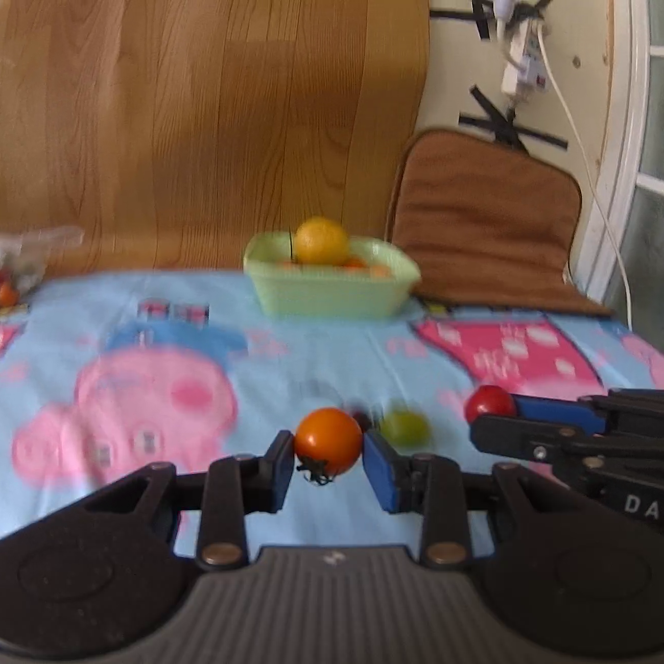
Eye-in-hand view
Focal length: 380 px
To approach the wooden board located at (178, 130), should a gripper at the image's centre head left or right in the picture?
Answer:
left
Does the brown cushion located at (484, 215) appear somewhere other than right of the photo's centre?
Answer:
no
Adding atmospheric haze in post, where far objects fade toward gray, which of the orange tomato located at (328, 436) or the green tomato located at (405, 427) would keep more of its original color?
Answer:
the orange tomato
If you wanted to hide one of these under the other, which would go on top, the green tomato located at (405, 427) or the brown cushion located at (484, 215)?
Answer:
the brown cushion
